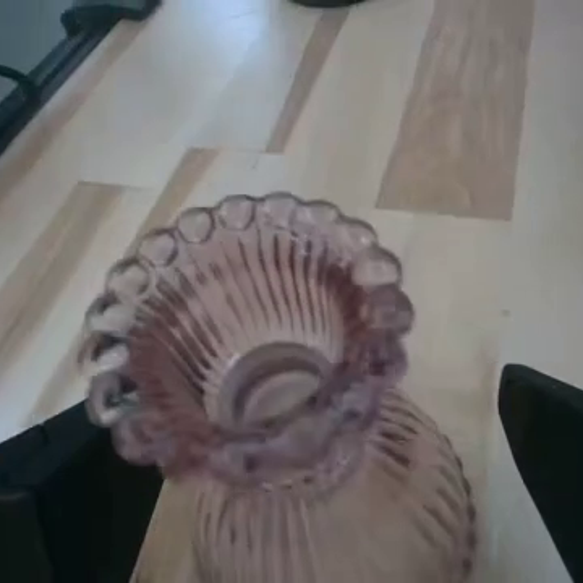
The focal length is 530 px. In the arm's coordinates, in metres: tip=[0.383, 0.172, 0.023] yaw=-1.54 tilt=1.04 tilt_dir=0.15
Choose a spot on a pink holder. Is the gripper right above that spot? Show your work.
Pink holder: pixel (258, 381)
Going straight down, the gripper lands at: (343, 382)
Offset right in the picture ≈ -0.010 m
Offset up in the picture ≈ -0.013 m
Picture right, in the arm's axes = (cos(yaw), sin(yaw)) = (cos(-1.54), sin(-1.54)) = (0.031, -1.000)
Picture up, in the arm's axes = (-sin(yaw), cos(yaw)) = (1.000, 0.031)
Move = offset right × picture right + offset up × picture up = -0.010 × (0.031, -1.000) + (-0.013) × (1.000, 0.031) = (-0.013, 0.010) m
Goal = tip + move = (0.383, 0.172) + (-0.013, 0.010) = (0.370, 0.182) m
Length of the move = √((-0.013)² + 0.010²) = 0.016 m
Lined up (within 0.02 m)? 0.016 < 0.02, so yes
